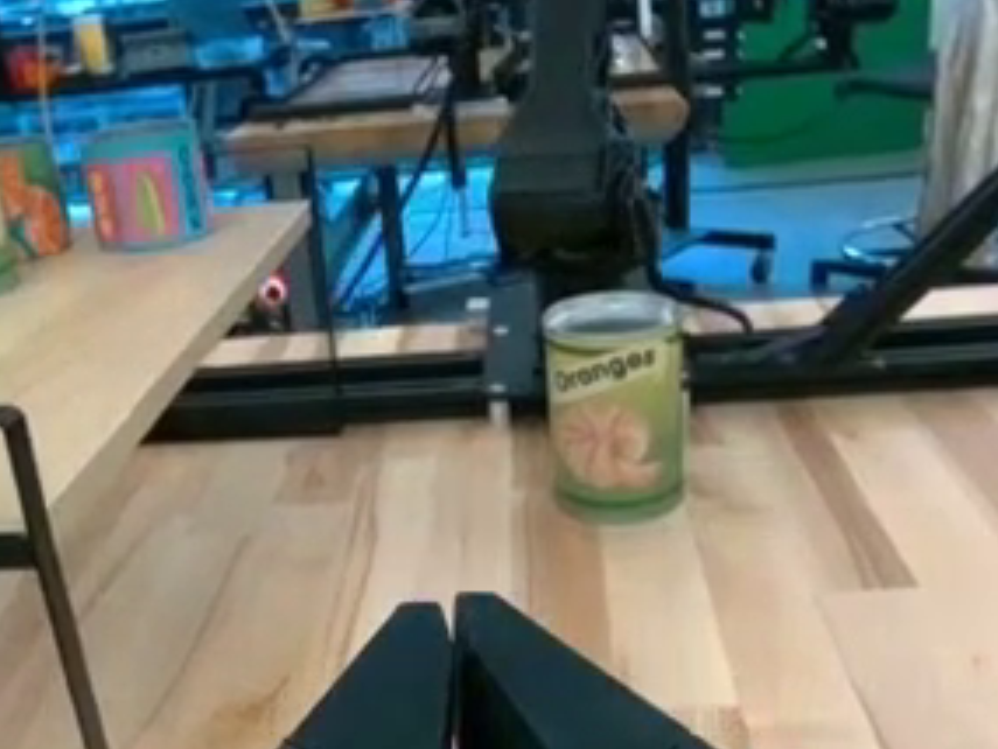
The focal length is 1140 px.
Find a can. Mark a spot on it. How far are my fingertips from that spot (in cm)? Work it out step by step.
Where the fingertips would meet: pixel (442, 646), depth ≈ 11.0 cm
Can: pixel (611, 330), depth ≈ 54.2 cm
Forward = object depth - fingertip depth = 54.2 - 11.0 = 43.2 cm
Right of the fingertips ≈ 12.1 cm
Down from the fingertips ≈ -7.5 cm
Total distance = √(forward² + right² + down²) = √(43.2² + 12.1² + (-7.5)²) = 45.5 cm
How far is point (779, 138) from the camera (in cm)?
366.0
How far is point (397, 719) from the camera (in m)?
0.077
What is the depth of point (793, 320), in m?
0.747
